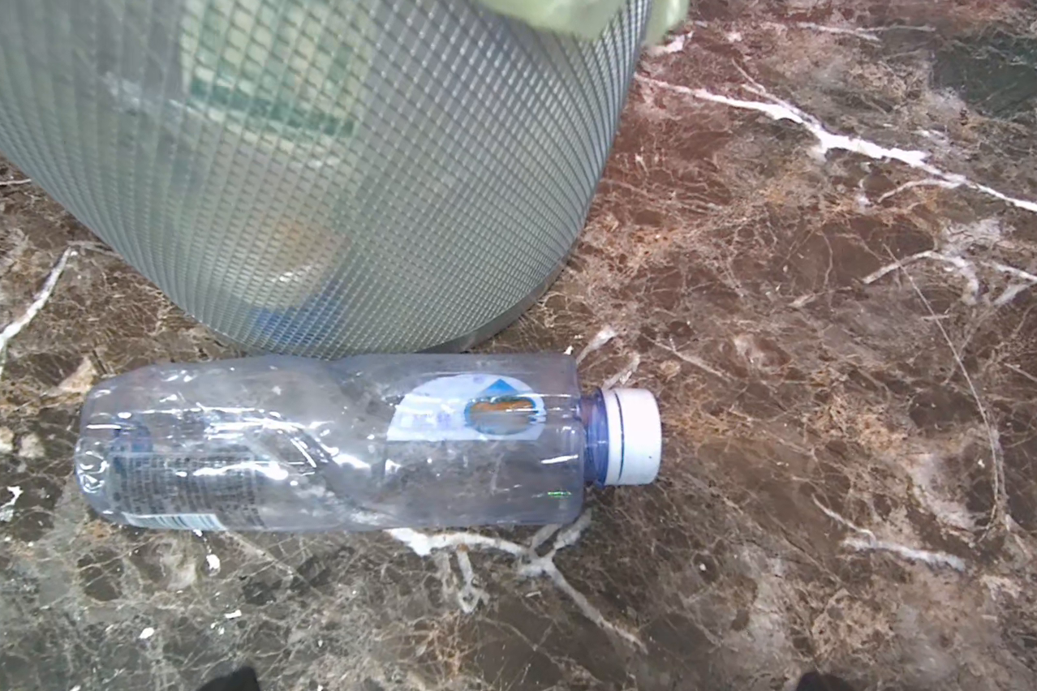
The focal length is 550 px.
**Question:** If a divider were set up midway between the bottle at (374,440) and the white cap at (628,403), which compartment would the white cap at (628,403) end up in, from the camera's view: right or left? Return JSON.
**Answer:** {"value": "right"}

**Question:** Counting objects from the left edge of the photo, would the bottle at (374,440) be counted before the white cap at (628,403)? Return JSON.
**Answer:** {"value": "yes"}

